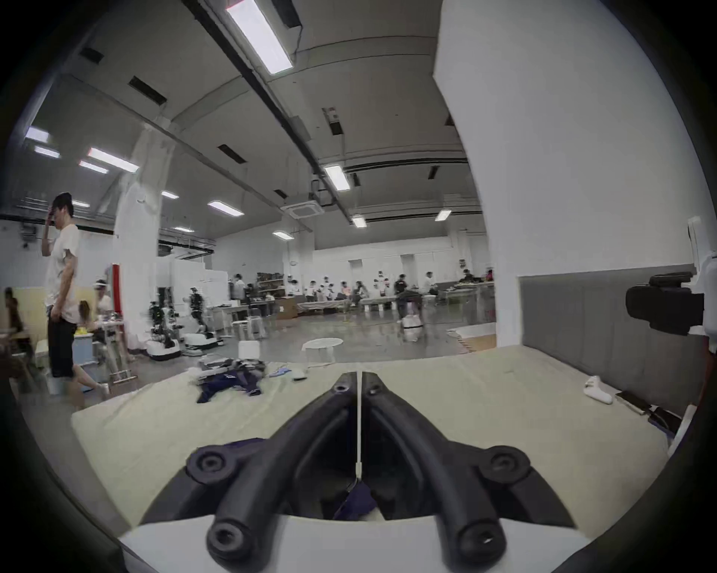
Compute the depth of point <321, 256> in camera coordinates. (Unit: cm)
Its depth is about 810.4 centimetres.
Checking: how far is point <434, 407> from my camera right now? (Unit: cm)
57.3 centimetres from the camera.
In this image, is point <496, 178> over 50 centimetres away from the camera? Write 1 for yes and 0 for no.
1
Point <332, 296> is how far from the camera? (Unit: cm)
Roughly 791.9 centimetres from the viewpoint.
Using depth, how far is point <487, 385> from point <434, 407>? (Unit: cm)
My estimate is 24.2 centimetres.
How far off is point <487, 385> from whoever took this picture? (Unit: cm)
The depth is 63.6 centimetres.
